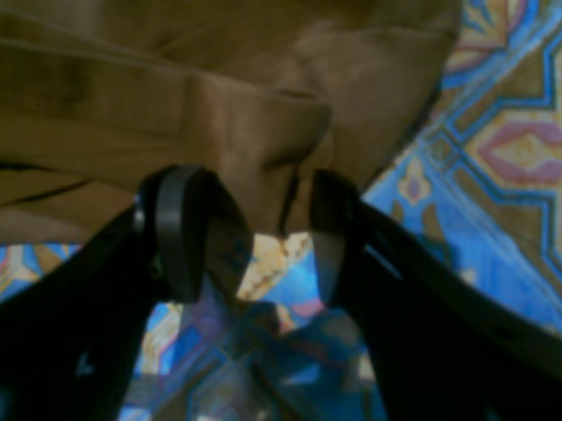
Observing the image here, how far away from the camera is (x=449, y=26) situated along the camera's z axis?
0.116 meters

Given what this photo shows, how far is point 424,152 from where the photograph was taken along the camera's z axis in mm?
119

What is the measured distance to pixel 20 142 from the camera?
0.103 m

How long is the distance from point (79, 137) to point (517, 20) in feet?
0.522

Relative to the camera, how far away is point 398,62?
10.5 centimetres

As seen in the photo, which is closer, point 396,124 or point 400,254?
point 400,254

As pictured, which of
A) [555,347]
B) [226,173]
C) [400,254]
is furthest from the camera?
[226,173]

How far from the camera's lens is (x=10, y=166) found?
0.107 metres

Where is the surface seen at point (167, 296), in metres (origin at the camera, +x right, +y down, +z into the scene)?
(-0.033, 0.025, 0.090)

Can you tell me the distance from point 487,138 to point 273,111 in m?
0.077

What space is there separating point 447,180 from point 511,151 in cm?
2.4

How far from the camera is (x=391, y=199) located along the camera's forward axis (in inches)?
4.65

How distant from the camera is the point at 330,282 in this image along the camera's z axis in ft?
0.311

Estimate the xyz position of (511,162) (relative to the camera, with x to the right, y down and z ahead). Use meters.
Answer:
(0.080, -0.017, 0.119)

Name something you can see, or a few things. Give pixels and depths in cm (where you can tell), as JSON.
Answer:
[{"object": "shirt", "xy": [112, 104]}, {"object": "patterned table", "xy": [551, 146], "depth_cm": 11.9}]

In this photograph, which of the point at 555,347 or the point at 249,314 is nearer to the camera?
the point at 555,347

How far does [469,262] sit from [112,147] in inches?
5.14

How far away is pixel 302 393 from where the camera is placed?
0.117 metres
